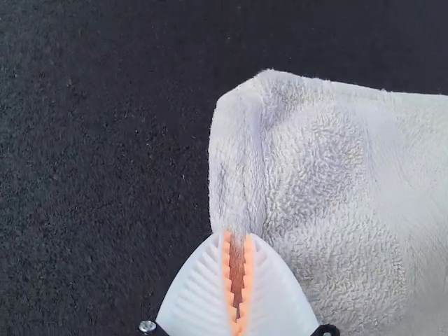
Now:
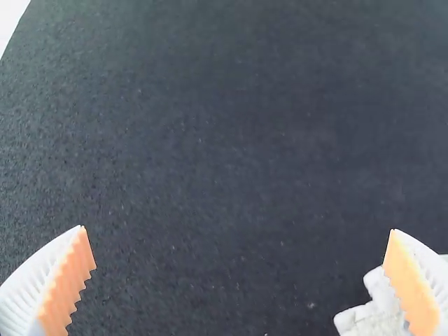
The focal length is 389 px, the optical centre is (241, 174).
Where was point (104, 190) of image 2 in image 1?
[42, 287]
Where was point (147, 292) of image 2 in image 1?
out of view
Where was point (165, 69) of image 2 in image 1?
[112, 29]
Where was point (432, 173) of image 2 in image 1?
out of view
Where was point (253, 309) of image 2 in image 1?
out of view
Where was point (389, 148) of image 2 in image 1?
out of view
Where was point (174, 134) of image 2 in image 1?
[137, 164]
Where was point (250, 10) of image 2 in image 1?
out of view
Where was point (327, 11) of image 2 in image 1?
out of view
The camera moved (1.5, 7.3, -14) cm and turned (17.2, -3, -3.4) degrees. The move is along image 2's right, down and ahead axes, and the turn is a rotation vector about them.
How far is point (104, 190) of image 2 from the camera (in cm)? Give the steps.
In image 1: (42, 287)
Lens distortion: too large to triangulate
Depth by eye ≈ 26.6 cm
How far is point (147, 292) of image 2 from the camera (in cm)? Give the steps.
In image 1: out of view, so can't triangulate
Depth by eye ≈ 23.0 cm
